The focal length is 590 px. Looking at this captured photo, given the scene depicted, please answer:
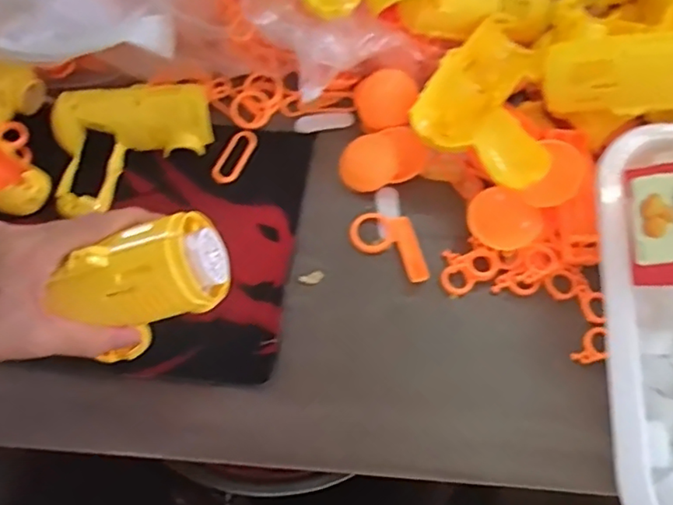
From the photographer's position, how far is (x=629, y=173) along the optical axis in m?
0.395

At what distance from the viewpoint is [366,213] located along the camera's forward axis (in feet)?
1.621

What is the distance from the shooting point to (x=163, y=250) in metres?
0.339

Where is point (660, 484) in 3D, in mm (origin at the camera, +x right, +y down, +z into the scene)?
(193, 138, 337)

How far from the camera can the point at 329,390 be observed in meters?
0.439

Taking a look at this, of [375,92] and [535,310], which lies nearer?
[535,310]

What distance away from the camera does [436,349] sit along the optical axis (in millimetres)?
450

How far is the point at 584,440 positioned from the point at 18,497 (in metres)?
0.604

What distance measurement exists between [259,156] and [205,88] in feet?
0.253

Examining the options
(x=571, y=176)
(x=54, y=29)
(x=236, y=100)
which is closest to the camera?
(x=571, y=176)

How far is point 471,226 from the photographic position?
0.461m

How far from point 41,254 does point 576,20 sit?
422 mm

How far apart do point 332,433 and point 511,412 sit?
0.132 metres

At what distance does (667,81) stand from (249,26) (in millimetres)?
339

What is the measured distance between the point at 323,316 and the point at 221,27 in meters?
0.284

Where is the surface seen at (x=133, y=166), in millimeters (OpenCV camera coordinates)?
(-175, -74, 524)

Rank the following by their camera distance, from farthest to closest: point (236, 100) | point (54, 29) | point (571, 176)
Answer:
point (236, 100) > point (54, 29) > point (571, 176)

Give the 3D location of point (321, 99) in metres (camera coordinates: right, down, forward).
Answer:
(-0.013, -0.140, 0.545)

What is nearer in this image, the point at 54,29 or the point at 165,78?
the point at 54,29

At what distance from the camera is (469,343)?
17.62 inches

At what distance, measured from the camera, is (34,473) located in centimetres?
67.5

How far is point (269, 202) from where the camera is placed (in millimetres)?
512

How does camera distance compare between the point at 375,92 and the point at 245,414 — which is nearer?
the point at 245,414
